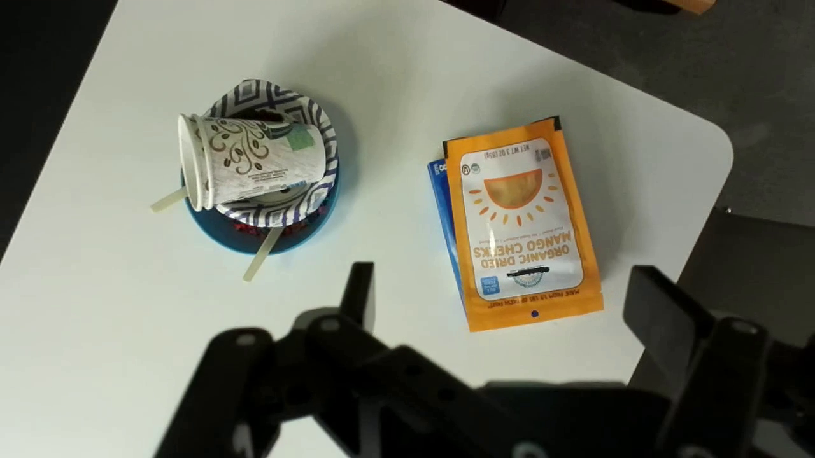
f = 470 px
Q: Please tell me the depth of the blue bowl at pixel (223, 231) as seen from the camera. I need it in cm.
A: Around 50.4 centimeters
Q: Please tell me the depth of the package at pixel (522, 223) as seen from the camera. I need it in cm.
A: Around 48.9 centimeters
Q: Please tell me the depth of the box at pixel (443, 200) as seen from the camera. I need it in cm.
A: Around 52.4 centimeters
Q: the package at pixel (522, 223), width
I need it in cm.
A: Around 13.7 centimeters
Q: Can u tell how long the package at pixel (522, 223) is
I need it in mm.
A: Around 210 millimeters
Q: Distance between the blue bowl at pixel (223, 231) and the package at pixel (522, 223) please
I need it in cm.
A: Around 32.0 centimeters
